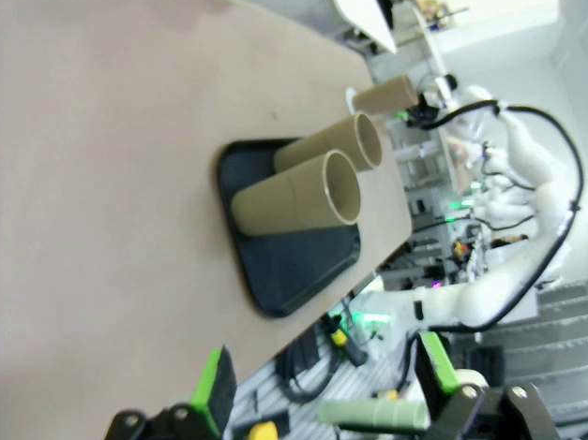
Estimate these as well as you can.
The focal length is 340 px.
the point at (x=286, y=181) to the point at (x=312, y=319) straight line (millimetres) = 266
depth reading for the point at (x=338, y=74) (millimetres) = 820
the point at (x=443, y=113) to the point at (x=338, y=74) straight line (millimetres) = 365
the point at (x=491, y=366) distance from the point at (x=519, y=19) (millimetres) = 3612
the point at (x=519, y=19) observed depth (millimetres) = 2678
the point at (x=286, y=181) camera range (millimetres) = 385
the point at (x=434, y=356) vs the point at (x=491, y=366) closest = point at (x=434, y=356)
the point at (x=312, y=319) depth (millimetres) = 546
